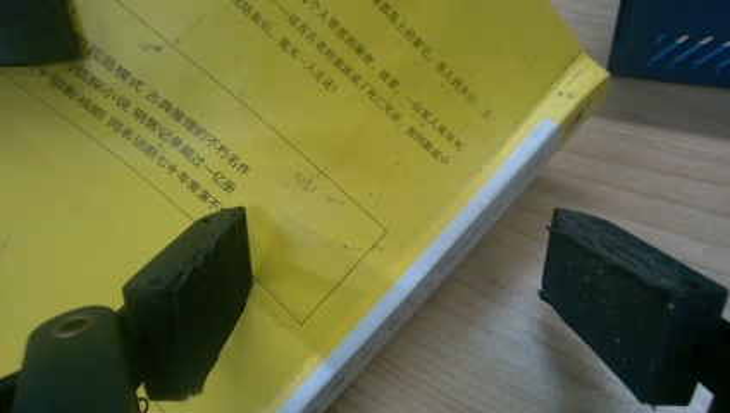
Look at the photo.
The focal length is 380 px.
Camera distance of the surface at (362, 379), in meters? That's 0.119 meters.
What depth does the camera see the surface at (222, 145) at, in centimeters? Around 10.3 centimeters.
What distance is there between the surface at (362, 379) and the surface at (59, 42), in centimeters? Just about 12.2 centimeters.
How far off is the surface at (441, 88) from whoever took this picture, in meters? Its depth is about 0.103 meters.
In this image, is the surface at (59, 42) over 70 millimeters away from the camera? Yep.
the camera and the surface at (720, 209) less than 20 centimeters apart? Yep.
